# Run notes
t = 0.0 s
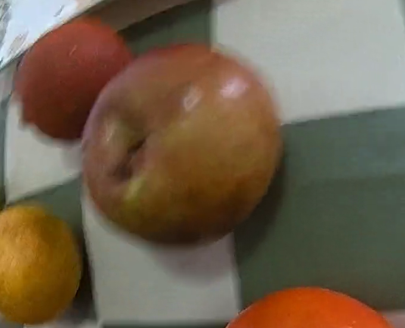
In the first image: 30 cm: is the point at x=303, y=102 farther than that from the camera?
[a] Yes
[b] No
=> b
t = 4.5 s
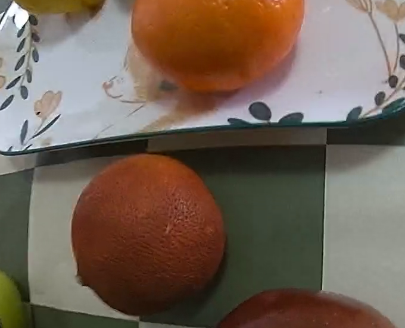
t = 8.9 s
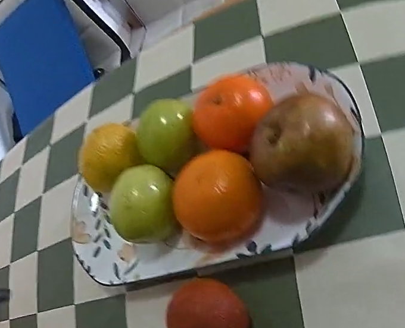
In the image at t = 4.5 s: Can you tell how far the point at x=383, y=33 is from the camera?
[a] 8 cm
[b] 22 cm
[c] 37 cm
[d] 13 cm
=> d
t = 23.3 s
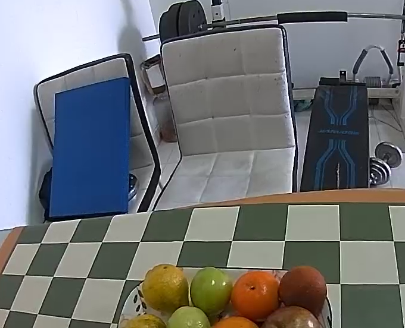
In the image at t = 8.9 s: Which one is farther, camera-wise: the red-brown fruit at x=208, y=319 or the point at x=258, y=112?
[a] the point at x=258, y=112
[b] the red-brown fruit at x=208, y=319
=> a
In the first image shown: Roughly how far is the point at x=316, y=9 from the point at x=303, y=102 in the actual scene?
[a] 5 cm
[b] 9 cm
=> a
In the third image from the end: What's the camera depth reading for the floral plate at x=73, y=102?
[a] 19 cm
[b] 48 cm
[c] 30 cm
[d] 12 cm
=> a
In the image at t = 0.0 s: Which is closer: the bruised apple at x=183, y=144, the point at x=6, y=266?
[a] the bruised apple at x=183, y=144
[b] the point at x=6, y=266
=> a
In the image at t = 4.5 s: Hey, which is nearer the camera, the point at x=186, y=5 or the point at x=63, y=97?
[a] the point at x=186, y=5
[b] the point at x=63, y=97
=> a
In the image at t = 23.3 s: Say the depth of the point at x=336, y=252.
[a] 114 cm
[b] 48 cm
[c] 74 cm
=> b
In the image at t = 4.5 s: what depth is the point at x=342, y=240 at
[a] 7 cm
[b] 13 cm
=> b
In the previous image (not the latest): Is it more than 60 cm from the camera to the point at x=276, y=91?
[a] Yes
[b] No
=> b
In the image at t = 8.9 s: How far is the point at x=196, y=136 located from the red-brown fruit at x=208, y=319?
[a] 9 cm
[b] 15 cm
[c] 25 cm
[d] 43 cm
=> b
